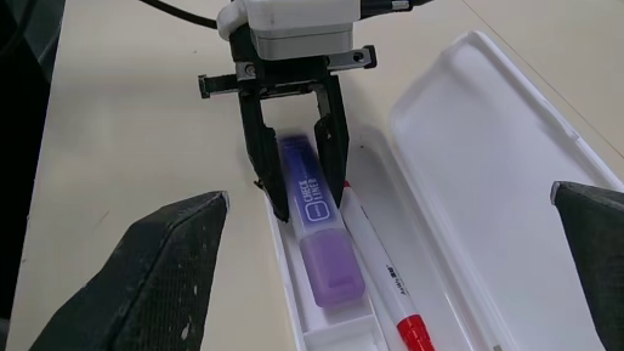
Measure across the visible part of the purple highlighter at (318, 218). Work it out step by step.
Real size: about 2.6 cm
Opposite edges: (293, 226), (338, 213)
Size in the image = sqrt((338 - 293)^2 + (226 - 213)^2) = 47 px
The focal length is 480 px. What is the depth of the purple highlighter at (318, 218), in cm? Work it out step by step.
Depth = focal length * real size / size in the image = 480 * 2.6 / 47 = 26.6 cm
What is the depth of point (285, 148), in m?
0.300
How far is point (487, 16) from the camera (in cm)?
47.6
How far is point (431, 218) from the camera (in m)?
0.283
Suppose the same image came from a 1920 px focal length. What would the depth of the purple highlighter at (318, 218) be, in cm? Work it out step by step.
Depth = focal length * real size / size in the image = 1920 * 2.6 / 47 = 106.2 cm
